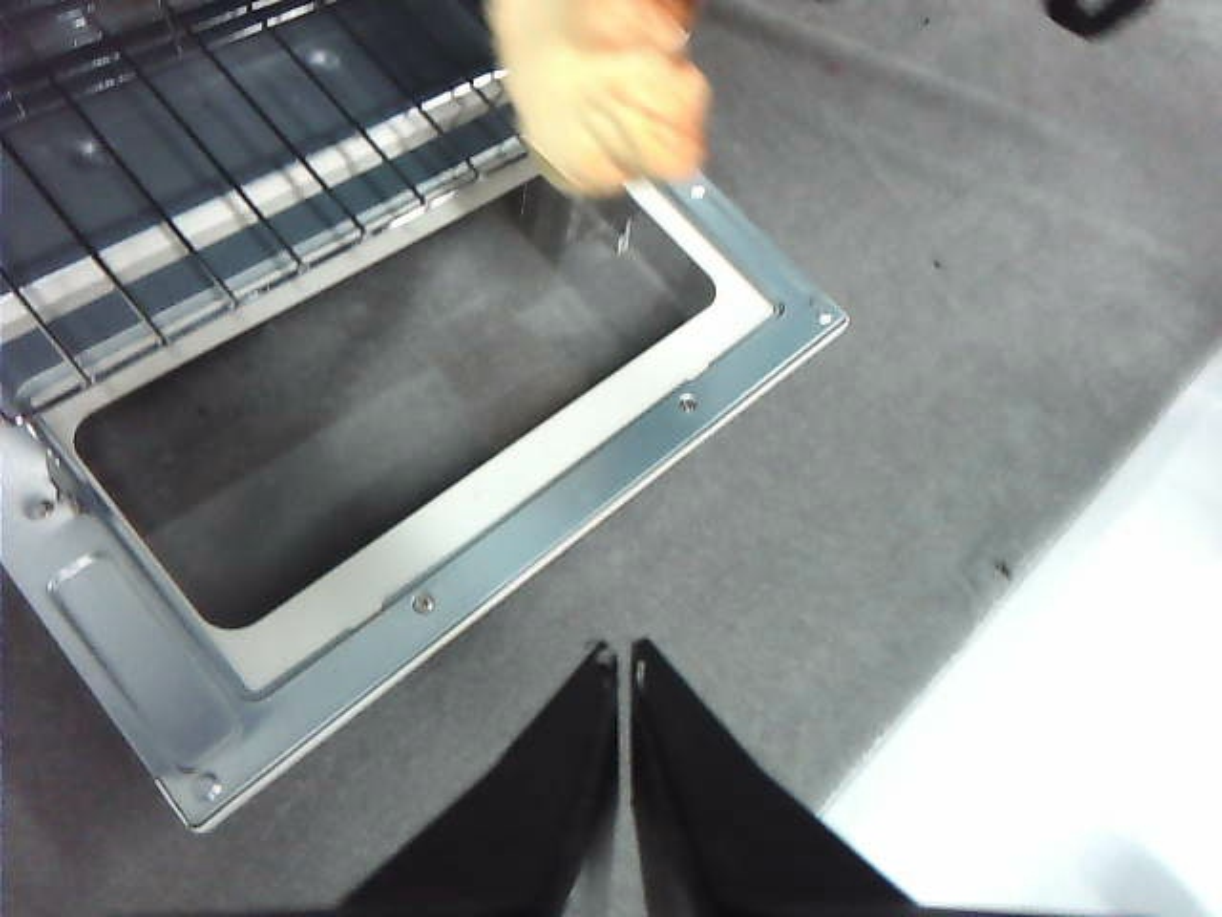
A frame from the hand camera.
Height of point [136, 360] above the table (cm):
3.8
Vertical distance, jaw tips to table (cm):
19.5
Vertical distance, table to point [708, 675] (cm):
0.0
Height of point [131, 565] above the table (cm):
4.3
